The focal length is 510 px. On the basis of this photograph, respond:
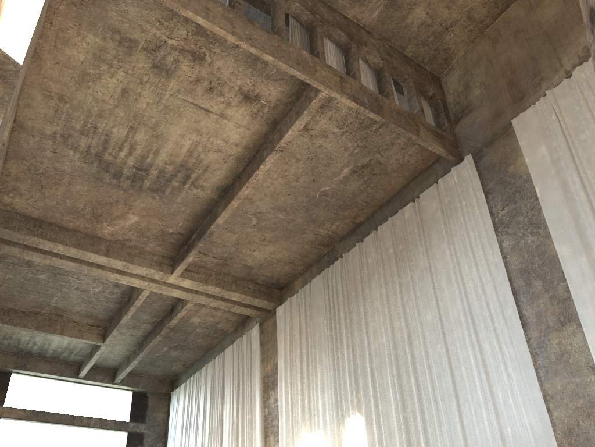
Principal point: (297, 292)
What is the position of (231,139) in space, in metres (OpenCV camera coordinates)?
(-1.39, -3.23, 10.78)

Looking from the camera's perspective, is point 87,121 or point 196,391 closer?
point 87,121

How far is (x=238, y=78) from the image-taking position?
9519mm

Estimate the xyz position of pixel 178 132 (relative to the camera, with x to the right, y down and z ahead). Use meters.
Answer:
(-2.47, -3.30, 10.58)

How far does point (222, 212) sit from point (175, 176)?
133cm

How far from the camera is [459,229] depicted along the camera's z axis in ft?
33.5

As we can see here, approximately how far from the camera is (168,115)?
401 inches

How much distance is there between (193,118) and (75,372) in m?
14.2

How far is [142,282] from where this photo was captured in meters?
14.5

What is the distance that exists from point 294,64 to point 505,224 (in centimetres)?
479

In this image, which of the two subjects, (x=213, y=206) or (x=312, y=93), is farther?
(x=213, y=206)

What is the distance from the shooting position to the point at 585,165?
826 centimetres

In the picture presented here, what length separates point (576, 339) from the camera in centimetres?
783

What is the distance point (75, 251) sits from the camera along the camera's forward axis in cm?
1310

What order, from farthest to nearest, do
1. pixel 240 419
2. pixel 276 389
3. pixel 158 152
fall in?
1. pixel 240 419
2. pixel 276 389
3. pixel 158 152

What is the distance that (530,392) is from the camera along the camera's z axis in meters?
8.09

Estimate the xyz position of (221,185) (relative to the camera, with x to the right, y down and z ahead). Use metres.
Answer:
(-1.80, -2.51, 12.01)

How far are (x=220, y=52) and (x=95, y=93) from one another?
2.60 meters

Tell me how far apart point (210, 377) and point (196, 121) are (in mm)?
10948

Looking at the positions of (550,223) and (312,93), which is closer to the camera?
(550,223)

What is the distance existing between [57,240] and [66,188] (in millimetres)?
1603

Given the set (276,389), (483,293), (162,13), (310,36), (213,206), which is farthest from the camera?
(276,389)

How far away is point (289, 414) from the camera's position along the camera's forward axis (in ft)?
45.7
